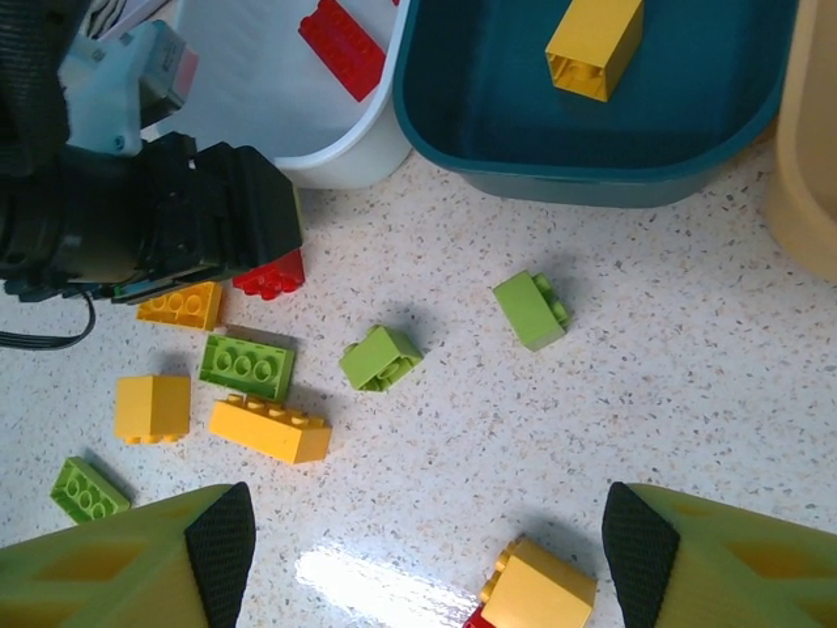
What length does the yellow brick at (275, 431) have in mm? ~68 mm
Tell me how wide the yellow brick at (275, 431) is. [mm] ~27 mm
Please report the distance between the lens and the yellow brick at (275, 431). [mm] ~280 mm
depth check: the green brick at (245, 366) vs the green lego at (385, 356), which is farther the green brick
